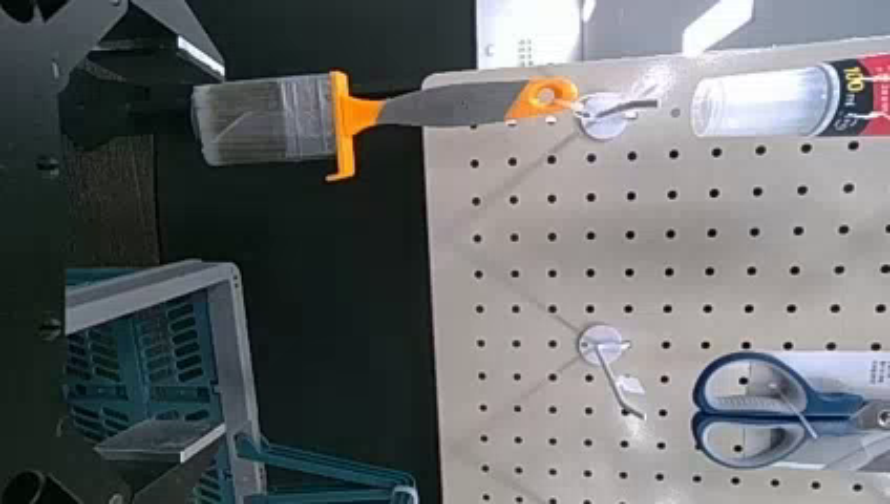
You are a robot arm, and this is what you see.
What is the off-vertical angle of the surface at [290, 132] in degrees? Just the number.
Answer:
83
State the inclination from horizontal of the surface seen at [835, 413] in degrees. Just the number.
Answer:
11
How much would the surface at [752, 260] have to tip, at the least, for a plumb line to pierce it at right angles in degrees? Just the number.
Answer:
3
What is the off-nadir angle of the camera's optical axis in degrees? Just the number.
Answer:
11
